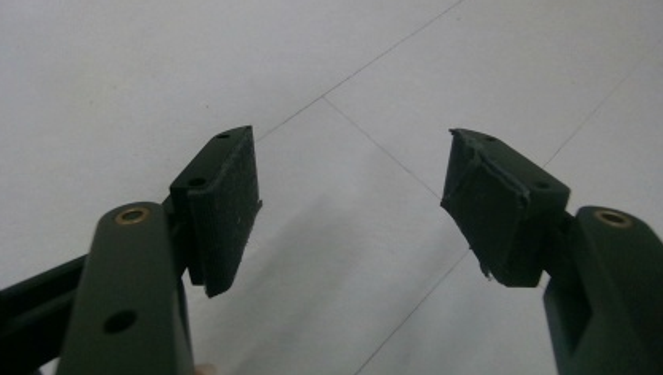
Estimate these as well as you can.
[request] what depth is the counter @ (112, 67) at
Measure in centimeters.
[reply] 16.8 centimeters
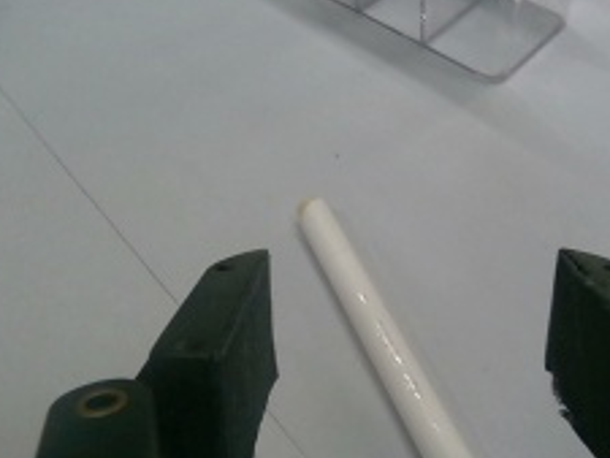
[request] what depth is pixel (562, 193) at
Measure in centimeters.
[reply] 21.8 centimeters
